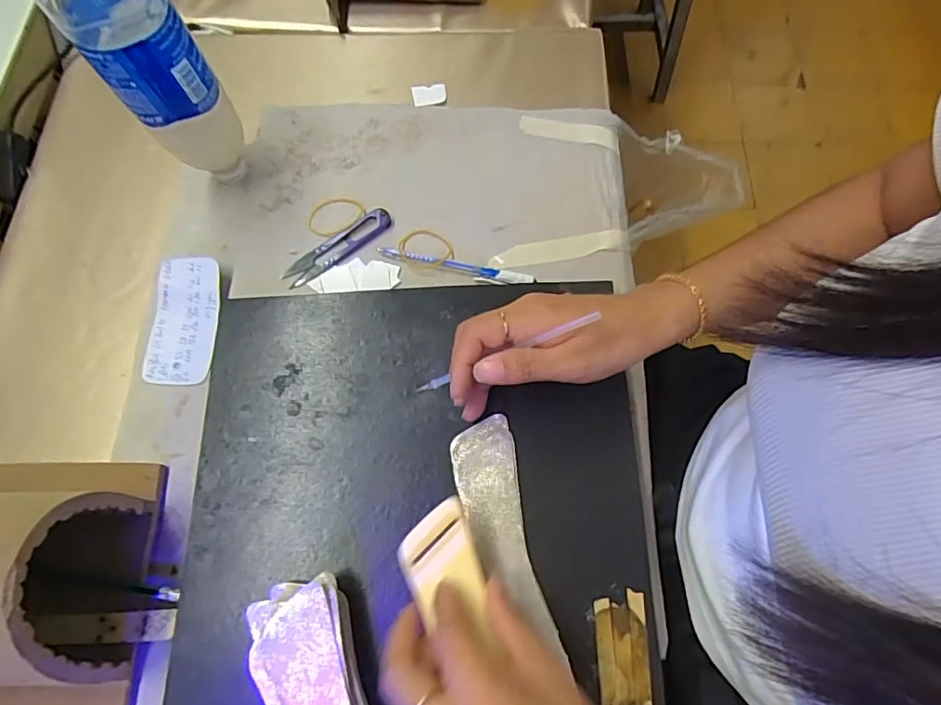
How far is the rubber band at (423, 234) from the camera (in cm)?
45.4
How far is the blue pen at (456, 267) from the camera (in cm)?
44.7
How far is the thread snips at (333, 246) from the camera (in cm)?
45.2
